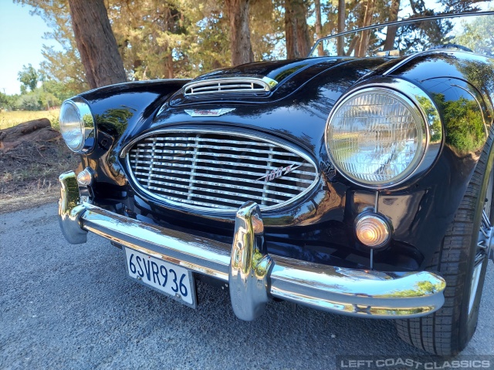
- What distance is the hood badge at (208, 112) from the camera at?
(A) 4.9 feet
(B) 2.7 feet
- A
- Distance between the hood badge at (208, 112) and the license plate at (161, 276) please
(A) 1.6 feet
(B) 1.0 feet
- A
